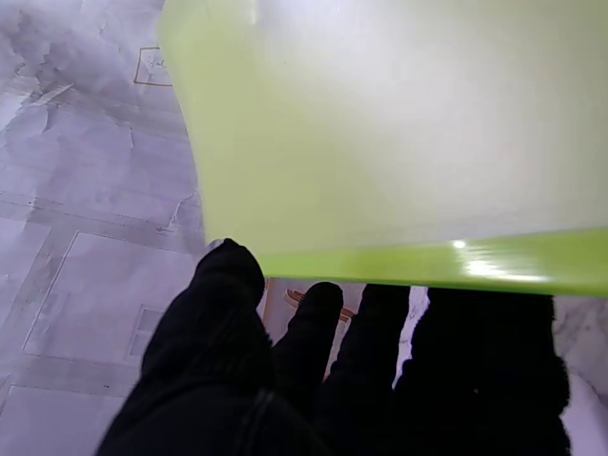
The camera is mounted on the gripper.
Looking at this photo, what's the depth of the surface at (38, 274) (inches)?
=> Approximately 24.4 inches
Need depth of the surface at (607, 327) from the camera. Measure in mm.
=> Approximately 160 millimetres
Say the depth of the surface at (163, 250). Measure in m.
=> Approximately 0.690 metres
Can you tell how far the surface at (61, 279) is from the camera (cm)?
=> Approximately 62.4 centimetres
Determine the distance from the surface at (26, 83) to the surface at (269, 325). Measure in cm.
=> Approximately 73.8 centimetres
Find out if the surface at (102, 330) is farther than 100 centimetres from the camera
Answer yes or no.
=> No
